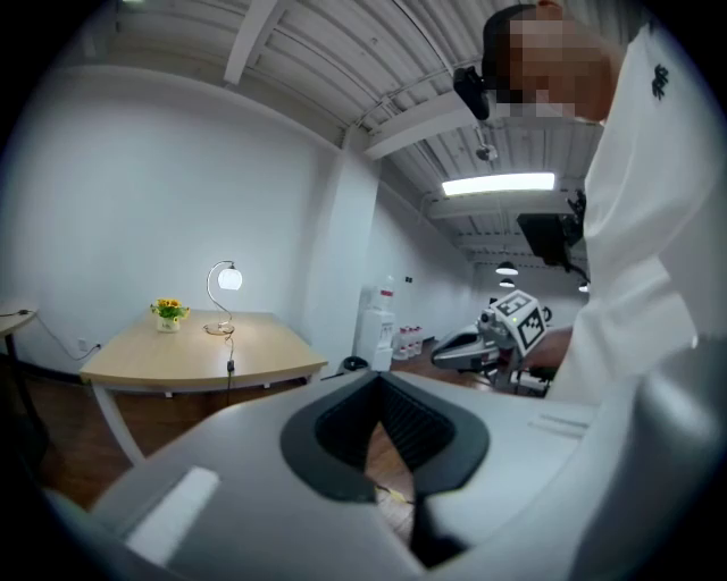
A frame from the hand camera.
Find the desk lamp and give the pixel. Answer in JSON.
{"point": [228, 278]}

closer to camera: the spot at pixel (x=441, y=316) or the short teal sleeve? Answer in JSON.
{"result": null}

